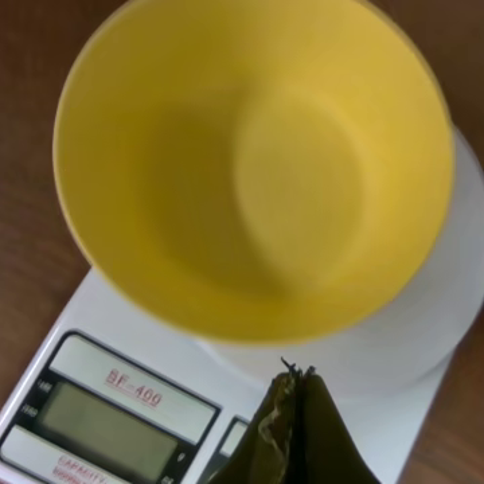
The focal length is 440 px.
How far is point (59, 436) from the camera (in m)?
0.166
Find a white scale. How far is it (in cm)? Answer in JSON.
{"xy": [132, 405], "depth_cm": 17.0}
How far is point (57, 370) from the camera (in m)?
0.168
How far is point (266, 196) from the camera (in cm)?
17.1
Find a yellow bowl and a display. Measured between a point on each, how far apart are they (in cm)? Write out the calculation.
Yellow bowl: pixel (254, 143), depth: about 17.0 cm
Display: pixel (81, 418), depth: about 16.8 cm
Difference across the image: about 12.6 cm
Depth difference = 17.0 - 16.8 = 0.2 cm
Distance = sqrt(difference across the image^2 + depth difference^2) = sqrt(12.6^2 + 0.2^2) = 12.6 cm
